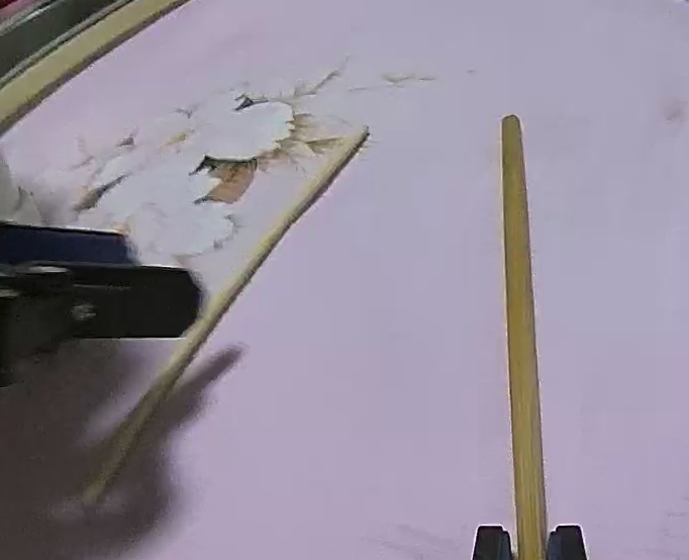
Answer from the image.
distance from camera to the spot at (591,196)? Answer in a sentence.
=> The spot at (591,196) sits about 21.3 cm away.
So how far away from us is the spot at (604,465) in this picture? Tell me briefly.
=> About 13.5 cm from the camera.
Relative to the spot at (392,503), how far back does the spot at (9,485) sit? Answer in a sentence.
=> The spot at (9,485) sits 3.1 cm further back.
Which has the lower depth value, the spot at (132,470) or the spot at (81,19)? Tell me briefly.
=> Going with the spot at (132,470).
